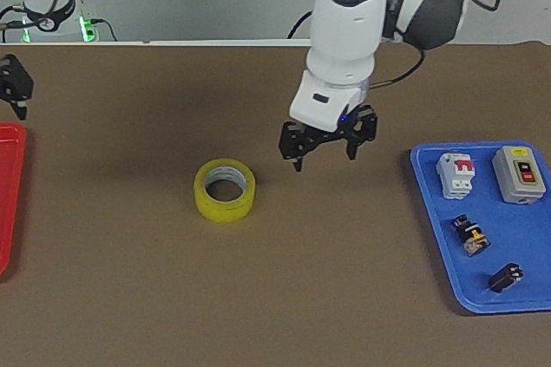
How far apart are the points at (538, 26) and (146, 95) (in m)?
1.754
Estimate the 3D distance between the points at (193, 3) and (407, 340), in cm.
142.1
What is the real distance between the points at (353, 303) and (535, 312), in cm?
29.7
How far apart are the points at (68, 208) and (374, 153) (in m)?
0.608
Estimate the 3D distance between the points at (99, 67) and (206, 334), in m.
0.644
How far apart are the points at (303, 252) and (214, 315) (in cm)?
19.3
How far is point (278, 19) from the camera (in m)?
2.007
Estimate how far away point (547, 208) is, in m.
0.994
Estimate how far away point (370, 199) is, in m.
1.012
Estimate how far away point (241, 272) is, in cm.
91.9
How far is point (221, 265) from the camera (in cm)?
92.5
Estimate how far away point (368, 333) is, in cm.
86.1
